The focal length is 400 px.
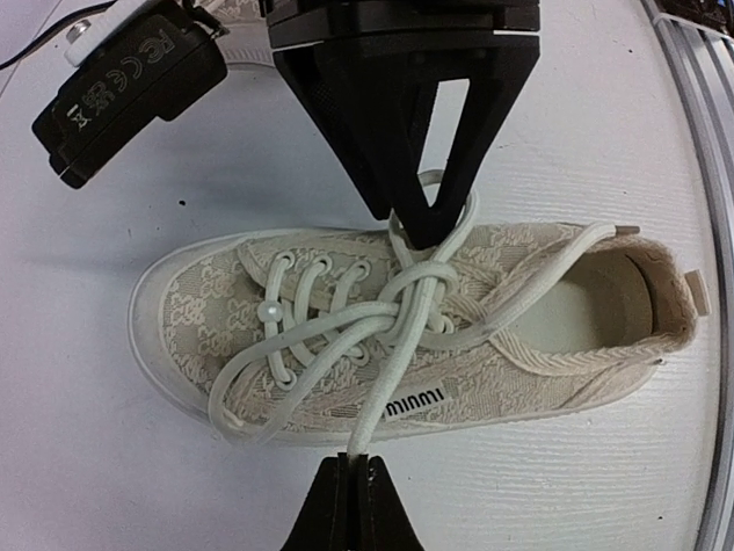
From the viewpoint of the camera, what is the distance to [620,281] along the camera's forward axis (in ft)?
0.464

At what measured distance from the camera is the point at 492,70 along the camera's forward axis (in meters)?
0.098

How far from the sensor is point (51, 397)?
0.659 ft

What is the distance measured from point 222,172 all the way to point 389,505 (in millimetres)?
211

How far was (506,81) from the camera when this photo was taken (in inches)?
4.01

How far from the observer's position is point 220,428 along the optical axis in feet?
0.478

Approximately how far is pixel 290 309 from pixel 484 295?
0.070 metres

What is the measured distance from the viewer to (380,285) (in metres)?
0.136

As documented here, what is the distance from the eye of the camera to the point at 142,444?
0.188 meters

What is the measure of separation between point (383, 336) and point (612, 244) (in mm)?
83

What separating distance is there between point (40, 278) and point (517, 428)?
329 mm

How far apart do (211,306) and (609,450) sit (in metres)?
0.206

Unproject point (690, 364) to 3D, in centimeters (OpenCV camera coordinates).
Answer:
(18.2, 5.1, 16.7)

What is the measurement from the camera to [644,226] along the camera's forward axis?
0.621ft

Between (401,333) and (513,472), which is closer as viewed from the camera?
(401,333)

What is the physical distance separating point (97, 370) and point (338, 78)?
0.735 ft

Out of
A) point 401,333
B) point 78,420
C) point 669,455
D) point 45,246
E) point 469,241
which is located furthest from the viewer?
point 45,246

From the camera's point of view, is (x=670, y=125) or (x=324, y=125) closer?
(x=324, y=125)

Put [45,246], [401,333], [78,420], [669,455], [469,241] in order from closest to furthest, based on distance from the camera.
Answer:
[401,333]
[469,241]
[669,455]
[78,420]
[45,246]

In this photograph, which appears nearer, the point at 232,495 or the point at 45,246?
the point at 232,495

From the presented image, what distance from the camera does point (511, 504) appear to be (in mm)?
163

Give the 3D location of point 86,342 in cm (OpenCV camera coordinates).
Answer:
(-18.0, 4.4, 20.7)

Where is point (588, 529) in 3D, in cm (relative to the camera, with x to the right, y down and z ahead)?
(11.6, 13.2, 15.4)
